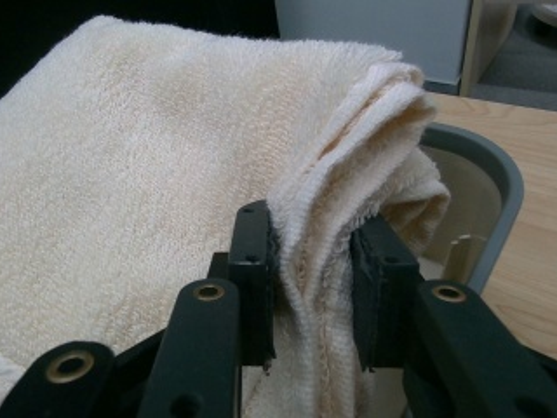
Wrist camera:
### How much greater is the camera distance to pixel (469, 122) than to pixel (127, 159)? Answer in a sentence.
Relative to the camera, pixel (469, 122) is deeper than pixel (127, 159) by 20.9 centimeters.

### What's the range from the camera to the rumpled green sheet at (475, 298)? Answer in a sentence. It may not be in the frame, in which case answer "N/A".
N/A

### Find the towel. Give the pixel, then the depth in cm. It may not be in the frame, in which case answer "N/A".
(120, 164), 9.9 centimeters

